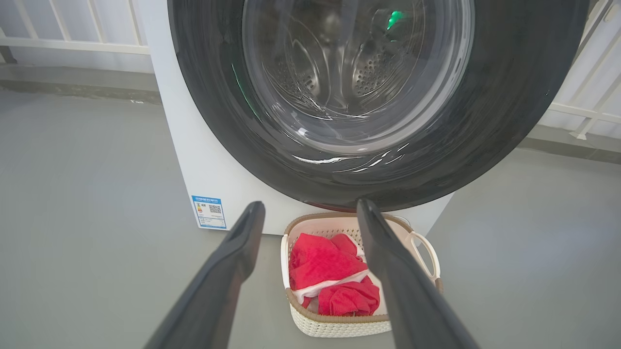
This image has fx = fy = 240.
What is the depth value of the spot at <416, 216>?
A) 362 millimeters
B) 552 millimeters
B) 552 millimeters
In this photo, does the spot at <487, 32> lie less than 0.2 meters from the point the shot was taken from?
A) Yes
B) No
B) No
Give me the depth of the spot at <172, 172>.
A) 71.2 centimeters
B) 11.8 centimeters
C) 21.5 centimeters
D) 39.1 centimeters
A) 71.2 centimeters
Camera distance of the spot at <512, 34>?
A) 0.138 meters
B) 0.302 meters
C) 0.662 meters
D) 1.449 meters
B) 0.302 meters
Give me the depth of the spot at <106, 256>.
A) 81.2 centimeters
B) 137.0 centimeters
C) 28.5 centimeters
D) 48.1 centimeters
D) 48.1 centimeters
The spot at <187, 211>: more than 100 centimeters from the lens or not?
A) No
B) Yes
A) No
